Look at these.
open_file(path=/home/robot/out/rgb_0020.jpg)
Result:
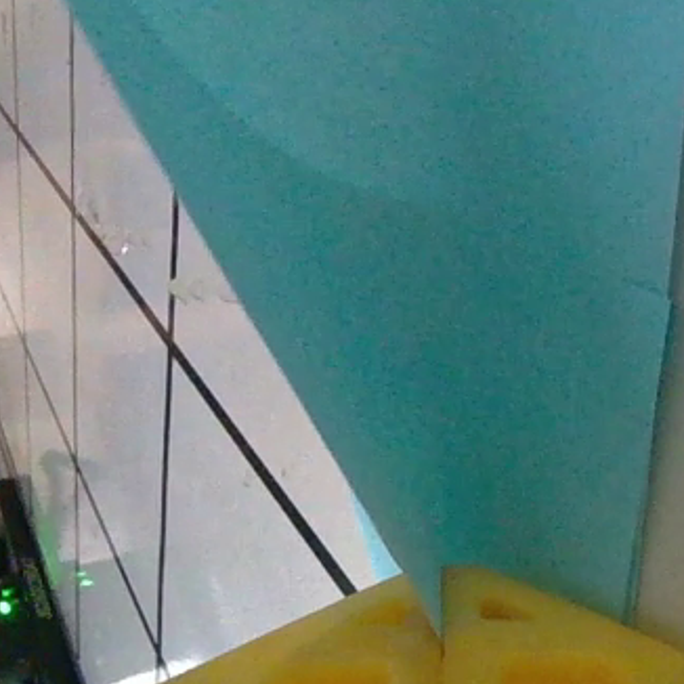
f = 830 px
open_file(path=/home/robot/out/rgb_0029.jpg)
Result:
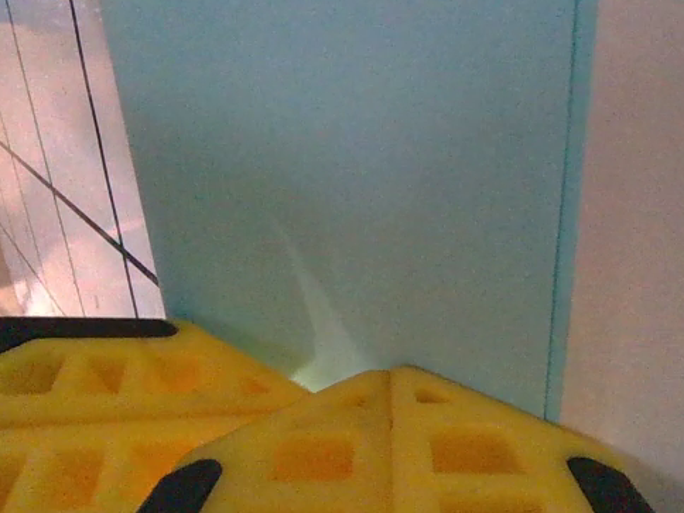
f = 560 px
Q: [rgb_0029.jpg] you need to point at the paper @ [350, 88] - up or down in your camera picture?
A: up
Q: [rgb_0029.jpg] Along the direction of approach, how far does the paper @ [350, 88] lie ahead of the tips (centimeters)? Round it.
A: 1
